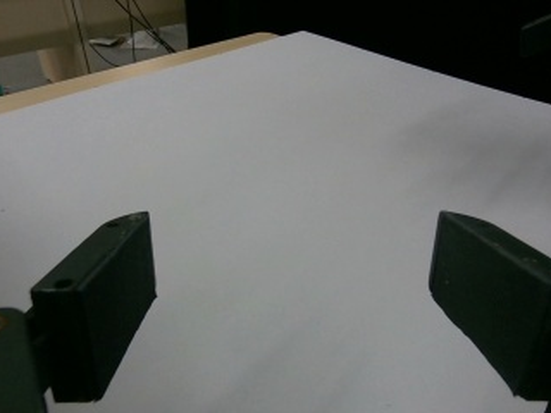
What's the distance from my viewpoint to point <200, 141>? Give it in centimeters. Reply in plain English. From where the picture was taken, point <200, 141> is about 36.2 centimeters away.
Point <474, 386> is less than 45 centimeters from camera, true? Yes.
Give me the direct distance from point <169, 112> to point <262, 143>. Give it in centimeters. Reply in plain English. The vector from point <169, 112> to point <262, 143> has a length of 11.5 centimeters.
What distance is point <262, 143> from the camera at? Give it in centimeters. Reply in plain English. The depth of point <262, 143> is 36.8 centimeters.
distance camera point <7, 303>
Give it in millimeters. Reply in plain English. From the viewpoint of this photo, point <7, 303> is 210 millimeters away.
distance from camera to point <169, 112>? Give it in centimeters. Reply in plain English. Along the camera's viewing axis, point <169, 112> is 40.2 centimeters out.
